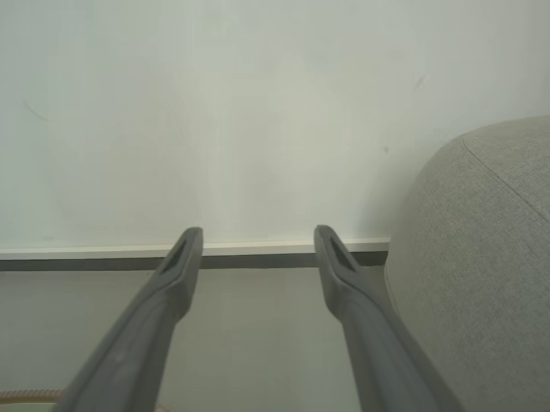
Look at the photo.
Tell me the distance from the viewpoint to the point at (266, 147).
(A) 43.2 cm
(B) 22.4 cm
(A) 43.2 cm
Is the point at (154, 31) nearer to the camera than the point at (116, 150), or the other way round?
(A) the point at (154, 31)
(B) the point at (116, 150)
(A) the point at (154, 31)
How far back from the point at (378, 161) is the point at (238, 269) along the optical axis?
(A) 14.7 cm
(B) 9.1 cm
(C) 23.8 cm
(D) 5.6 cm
(A) 14.7 cm
